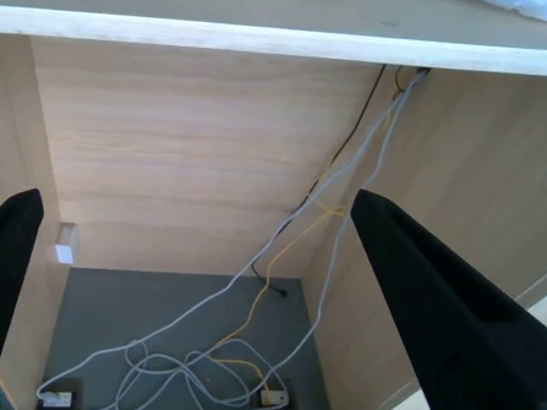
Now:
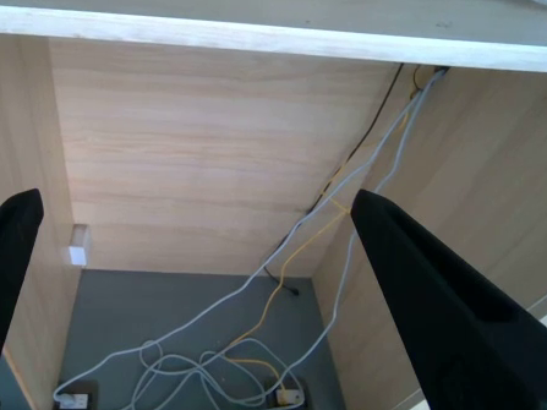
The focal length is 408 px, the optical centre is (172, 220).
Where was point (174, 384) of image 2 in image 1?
[158, 384]
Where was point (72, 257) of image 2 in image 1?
[59, 256]
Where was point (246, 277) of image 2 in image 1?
[231, 276]
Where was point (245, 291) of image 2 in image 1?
[230, 291]
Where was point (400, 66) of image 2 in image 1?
[383, 67]
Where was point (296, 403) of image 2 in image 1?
[281, 404]
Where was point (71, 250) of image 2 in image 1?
[58, 248]
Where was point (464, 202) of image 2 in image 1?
[443, 203]
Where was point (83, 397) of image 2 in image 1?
[67, 395]
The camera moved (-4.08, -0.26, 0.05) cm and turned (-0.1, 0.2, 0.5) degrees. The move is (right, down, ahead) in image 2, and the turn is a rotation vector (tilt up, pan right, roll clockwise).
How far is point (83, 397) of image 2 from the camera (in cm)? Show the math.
Same point in image 1: (67, 395)
Lens distortion: small
Without the rotation = (67, 395) rotated by (0.1, -0.2, -0.5) degrees = (67, 395)
Shift in x = 67 - 83 = -16 px
Pixels from centre = 67 - 172 = -105 px
Depth = (focal length * move right - pixels from centre * move ahead) / shift = (408 * (-4.08) - (-105) * 0.05) / (-16) = (-1664.64 - (-5.25)) / (-16) = -1659.39 / (-16) = 103.7 cm
